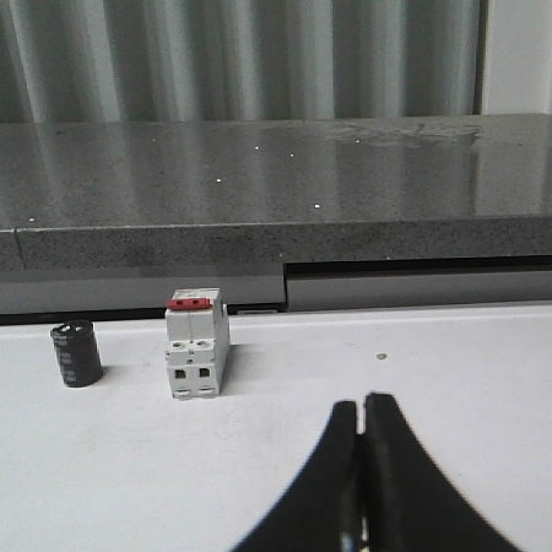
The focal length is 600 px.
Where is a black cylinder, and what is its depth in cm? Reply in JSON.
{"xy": [76, 352], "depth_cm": 47.0}
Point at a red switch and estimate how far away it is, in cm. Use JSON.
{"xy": [198, 344], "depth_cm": 45.6}
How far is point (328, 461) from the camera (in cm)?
8.8
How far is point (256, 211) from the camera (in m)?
0.582
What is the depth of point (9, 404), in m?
0.465
